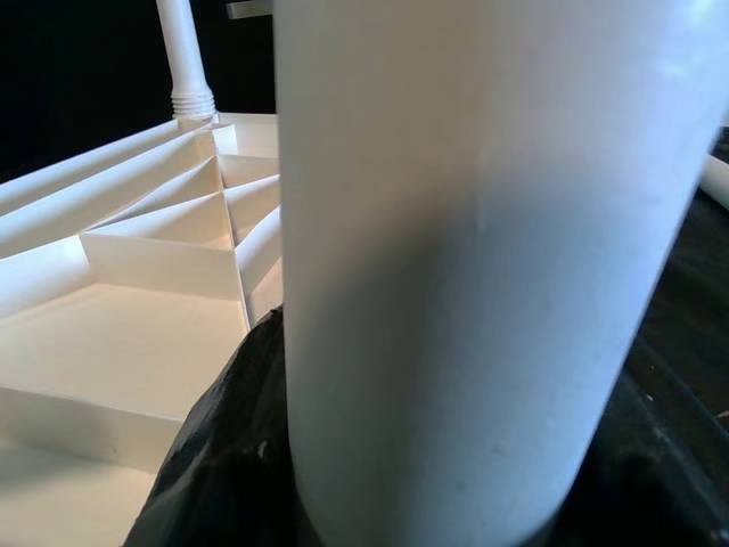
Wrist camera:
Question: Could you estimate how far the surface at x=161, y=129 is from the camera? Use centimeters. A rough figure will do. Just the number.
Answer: 44

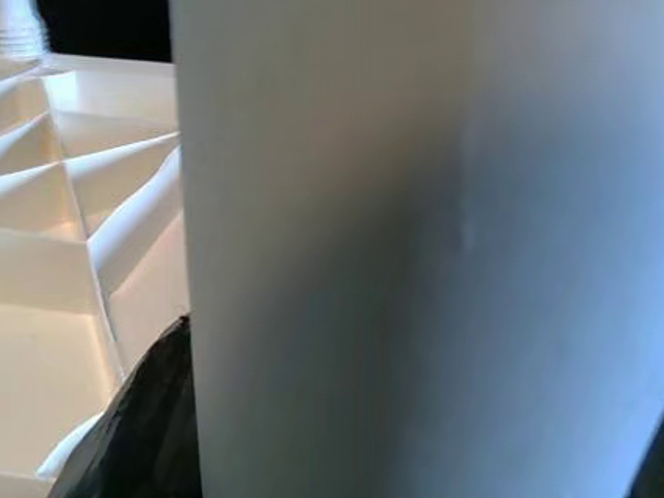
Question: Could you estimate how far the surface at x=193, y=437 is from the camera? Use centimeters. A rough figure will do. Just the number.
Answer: 6

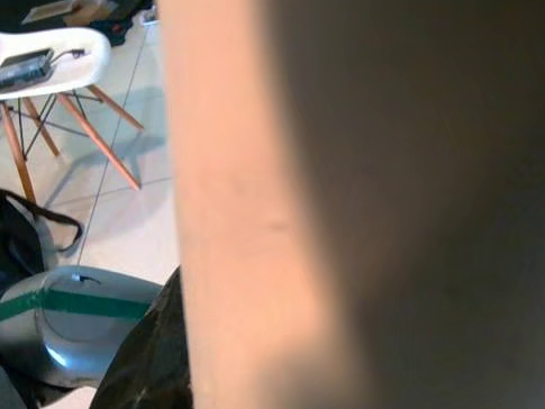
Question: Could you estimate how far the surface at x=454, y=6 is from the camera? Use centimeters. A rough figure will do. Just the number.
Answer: 4

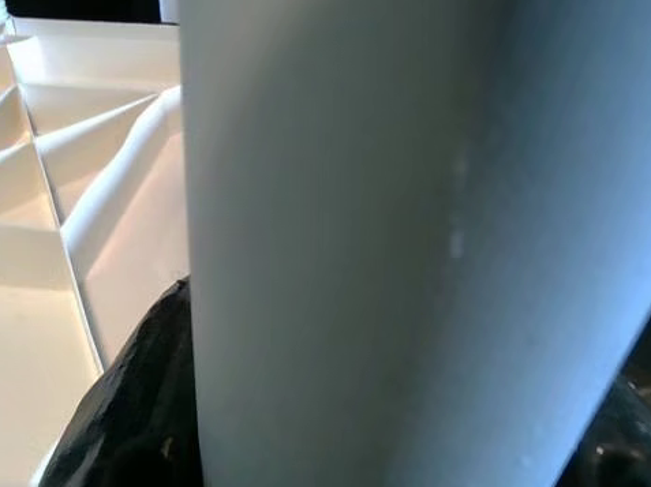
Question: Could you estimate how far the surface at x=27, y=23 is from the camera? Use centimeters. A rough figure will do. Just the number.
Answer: 45

